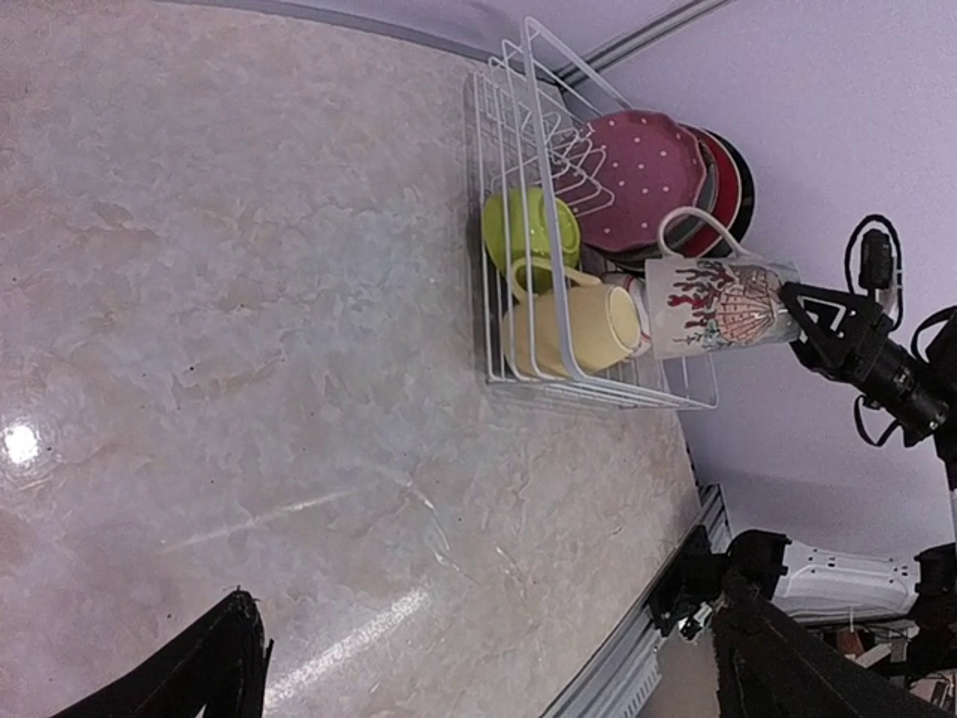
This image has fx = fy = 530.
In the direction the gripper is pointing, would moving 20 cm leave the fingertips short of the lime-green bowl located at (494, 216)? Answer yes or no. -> Yes
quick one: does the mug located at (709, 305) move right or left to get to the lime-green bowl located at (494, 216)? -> Left
